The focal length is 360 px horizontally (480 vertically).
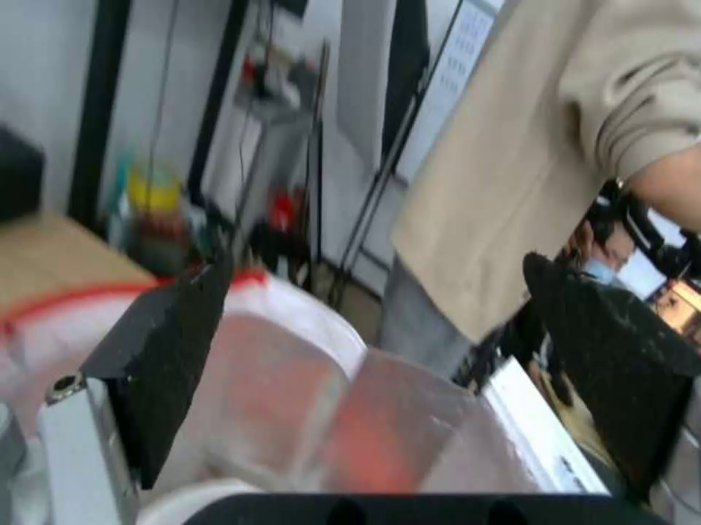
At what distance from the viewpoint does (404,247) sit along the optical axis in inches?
33.06

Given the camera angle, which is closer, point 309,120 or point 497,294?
point 497,294

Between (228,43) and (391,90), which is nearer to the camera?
(228,43)

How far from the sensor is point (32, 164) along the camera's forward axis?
1.871ft

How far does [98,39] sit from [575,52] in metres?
0.863

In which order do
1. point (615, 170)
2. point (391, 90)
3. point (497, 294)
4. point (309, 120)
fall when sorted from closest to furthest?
point (615, 170), point (497, 294), point (391, 90), point (309, 120)

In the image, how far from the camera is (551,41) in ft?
2.097

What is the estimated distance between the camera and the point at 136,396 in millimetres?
73

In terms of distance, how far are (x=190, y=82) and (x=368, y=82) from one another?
73.7cm

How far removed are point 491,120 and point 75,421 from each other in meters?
0.766

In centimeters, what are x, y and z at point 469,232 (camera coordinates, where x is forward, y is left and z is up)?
(75.3, -25.1, 4.8)

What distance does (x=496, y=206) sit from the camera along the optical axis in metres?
0.719

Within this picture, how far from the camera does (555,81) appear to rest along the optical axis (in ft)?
2.102

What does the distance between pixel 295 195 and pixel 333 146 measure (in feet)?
1.395

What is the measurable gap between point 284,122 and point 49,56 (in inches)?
55.49

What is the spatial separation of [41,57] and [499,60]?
0.873 metres

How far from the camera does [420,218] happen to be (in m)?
0.809

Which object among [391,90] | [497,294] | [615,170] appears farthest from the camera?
[391,90]

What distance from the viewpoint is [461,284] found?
77.7cm

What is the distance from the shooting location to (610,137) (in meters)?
0.553

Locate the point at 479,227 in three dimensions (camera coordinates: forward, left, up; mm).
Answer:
(741, -268, 56)

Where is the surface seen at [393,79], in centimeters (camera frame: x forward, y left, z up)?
(140.5, -16.5, 55.1)

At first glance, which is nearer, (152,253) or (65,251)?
(65,251)
